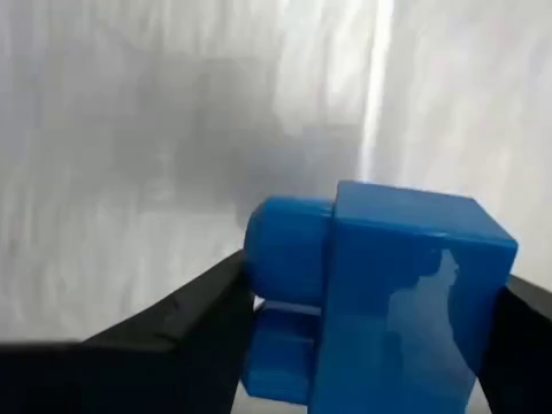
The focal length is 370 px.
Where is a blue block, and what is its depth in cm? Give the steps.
Pixel: (411, 258)
Endpoints: (270, 297), (493, 297)
Size in the image = 493 - 270 = 223 px
Real size ≈ 5.1 cm
Distance from the camera = focal length × real size / size in the image = 370 × 5.1 / 223 = 8.5 cm
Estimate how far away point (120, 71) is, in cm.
13.7
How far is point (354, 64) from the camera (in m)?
0.152
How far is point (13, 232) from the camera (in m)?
0.145
